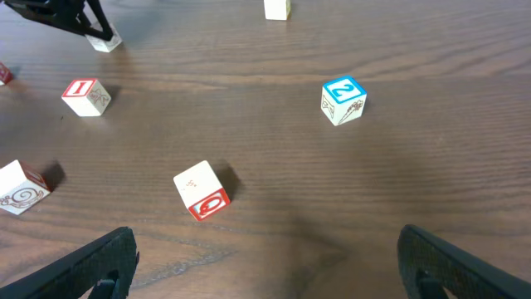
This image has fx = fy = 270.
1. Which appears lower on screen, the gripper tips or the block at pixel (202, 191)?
the gripper tips
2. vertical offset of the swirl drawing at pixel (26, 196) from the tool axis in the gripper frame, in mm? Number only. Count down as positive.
64
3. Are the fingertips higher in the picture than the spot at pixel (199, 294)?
yes
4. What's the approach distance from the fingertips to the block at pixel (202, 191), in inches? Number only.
3.9
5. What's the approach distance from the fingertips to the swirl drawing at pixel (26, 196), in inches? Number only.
4.8
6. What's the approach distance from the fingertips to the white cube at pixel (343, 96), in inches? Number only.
6.5
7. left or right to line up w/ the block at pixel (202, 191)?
left
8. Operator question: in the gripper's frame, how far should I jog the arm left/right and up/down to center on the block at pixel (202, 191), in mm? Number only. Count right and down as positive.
-47, 43
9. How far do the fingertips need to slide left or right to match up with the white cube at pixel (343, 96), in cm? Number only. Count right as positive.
7.0
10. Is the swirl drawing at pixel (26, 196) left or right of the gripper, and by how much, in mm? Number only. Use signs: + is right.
-208
